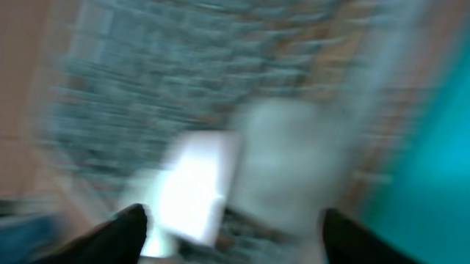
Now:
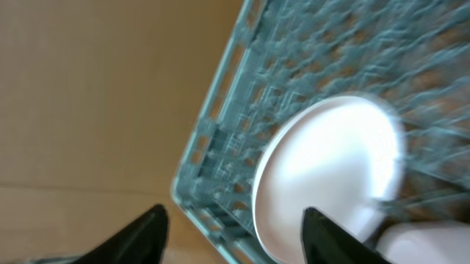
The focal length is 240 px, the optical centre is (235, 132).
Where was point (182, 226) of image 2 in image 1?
hidden
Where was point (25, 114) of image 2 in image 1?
out of view
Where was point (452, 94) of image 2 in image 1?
[266, 18]
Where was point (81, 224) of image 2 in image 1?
out of view
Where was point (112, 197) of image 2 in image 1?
out of view
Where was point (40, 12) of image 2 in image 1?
out of view
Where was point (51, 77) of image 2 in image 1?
out of view
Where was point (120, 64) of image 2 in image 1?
out of view
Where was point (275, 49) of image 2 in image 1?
out of view
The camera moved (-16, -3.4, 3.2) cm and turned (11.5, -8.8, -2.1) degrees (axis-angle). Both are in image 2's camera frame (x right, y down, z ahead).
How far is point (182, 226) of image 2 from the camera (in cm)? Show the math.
Match in image 1: hidden, so can't triangulate
Depth by eye ≈ 58.0 cm
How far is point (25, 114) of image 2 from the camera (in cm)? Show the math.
Match in image 1: out of view, so can't triangulate
Depth by eye ≈ 37.4 cm
